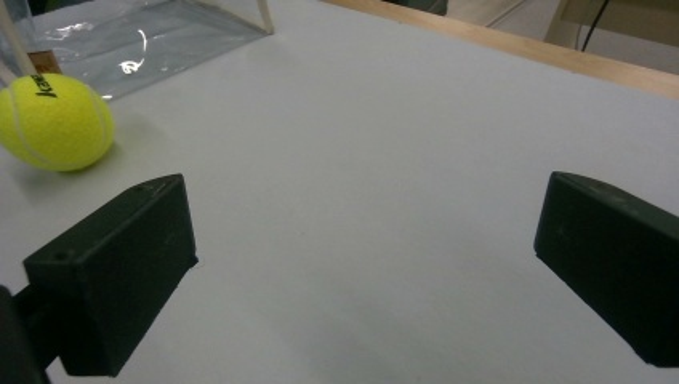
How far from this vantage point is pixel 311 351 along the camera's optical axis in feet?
0.552

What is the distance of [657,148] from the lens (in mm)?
257

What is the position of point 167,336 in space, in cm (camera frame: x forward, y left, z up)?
(17.5, 8.7, -7.4)

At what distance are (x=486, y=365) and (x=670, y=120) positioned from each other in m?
0.267

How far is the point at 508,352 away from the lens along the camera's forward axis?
0.539 feet

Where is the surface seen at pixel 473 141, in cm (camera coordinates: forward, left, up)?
(27.1, -10.5, 3.9)

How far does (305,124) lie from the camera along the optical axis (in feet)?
0.960

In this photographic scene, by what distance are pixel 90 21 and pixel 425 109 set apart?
0.462m

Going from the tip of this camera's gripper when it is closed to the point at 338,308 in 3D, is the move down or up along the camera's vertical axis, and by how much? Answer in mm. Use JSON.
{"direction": "down", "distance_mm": 55}

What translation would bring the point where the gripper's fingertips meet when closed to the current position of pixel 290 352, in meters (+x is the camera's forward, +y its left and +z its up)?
(0.056, 0.032, -0.072)

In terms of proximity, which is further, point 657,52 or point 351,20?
point 657,52

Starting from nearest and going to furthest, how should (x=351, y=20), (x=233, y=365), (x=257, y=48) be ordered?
(x=233, y=365) < (x=257, y=48) < (x=351, y=20)

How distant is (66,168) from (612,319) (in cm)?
30.5

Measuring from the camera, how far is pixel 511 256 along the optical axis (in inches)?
7.87

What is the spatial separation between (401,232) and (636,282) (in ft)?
0.491

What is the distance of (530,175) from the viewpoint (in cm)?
24.4

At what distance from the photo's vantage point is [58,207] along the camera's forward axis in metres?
0.237

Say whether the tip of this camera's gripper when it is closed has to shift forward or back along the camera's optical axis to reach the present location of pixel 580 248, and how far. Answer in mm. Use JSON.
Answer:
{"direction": "back", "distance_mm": 36}

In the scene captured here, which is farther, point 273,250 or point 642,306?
point 273,250

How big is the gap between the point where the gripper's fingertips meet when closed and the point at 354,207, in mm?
117

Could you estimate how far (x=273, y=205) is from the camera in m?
0.233

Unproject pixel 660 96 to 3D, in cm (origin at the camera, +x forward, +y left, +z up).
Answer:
(30.0, -27.9, 8.2)

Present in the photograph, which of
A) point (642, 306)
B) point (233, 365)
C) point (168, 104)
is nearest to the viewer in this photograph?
point (642, 306)

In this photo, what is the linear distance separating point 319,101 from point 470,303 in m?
0.211

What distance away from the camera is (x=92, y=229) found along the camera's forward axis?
6.3cm

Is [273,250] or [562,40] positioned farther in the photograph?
[562,40]

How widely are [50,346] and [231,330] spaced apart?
0.130 m
